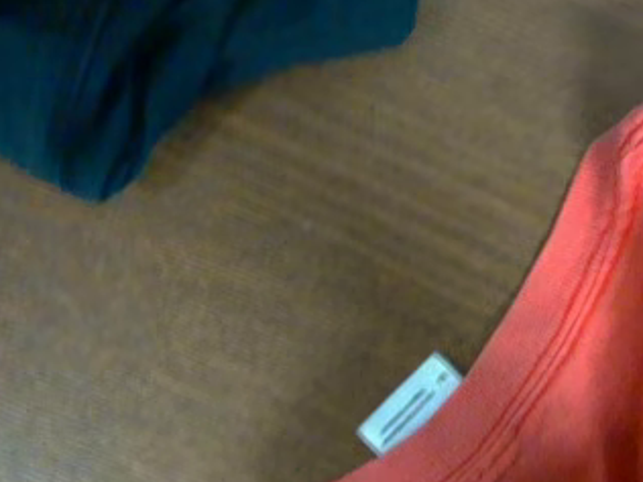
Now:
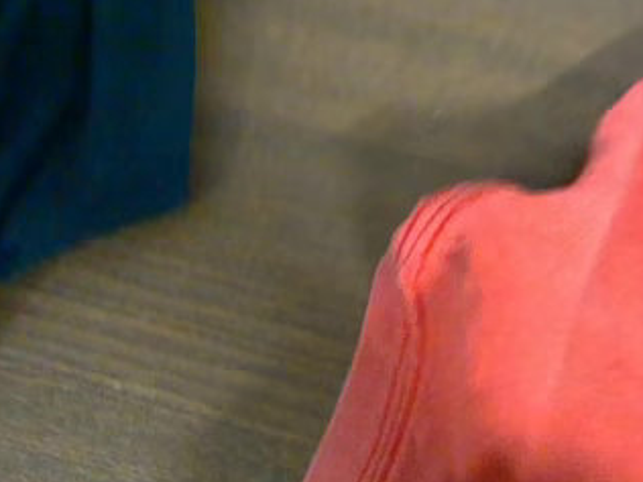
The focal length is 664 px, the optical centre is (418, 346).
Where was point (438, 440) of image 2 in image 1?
[632, 335]
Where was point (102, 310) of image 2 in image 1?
[300, 143]
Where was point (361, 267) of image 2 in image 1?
[570, 145]
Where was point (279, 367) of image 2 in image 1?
[473, 234]
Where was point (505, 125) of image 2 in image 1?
out of view
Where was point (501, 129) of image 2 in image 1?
out of view
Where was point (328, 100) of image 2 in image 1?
out of view
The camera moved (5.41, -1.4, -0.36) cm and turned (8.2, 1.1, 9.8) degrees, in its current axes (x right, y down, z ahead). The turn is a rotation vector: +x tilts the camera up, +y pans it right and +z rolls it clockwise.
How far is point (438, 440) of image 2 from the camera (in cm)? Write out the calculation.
In image 1: (632, 335)
Lens distortion: small
Corrected for the turn = (632, 335) rotated by (-8.2, -1.1, -9.8) degrees = (622, 394)
Shift in x = 622 − 438 = 184 px
Pixels from centre = 622 − 418 = 204 px
Depth = (focal length × move right − pixels from centre × move ahead) ÷ shift = (664 × 5.41 − 204 × (-0.36)) ÷ 184 = (3592.24 − (-73.44)) ÷ 184 = 3665.68 ÷ 184 = 19.9 cm
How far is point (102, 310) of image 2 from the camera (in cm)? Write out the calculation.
In image 1: (300, 143)
Lens distortion: small
Corrected for the turn = (300, 143) rotated by (-8.2, -1.1, -9.8) degrees = (267, 265)
Shift in x = 267 − 102 = 165 px
Pixels from centre = 267 − 418 = -151 px
Depth = (focal length × move right − pixels from centre × move ahead) ÷ shift = (664 × 5.41 − (-151) × (-0.36)) ÷ 165 = (3592.24 − 54.36) ÷ 165 = 3537.88 ÷ 165 = 21.4 cm
